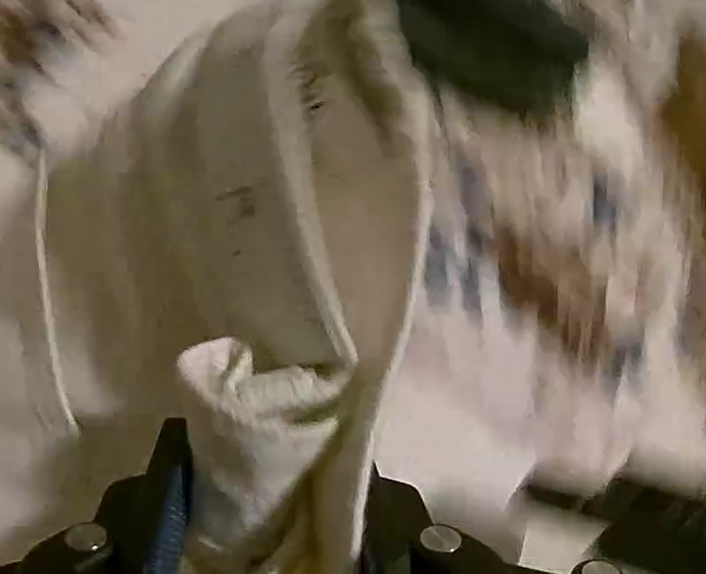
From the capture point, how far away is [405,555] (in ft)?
0.238

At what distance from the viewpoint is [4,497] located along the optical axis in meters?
0.172

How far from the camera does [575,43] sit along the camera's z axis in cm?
42.0

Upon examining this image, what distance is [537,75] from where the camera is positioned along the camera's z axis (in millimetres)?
427

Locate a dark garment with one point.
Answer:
(466, 18)

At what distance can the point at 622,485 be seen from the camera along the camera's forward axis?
0.179 metres

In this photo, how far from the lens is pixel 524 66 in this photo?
42.1cm

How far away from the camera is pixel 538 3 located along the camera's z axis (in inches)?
15.88

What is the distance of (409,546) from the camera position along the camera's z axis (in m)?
0.074

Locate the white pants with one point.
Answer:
(254, 241)
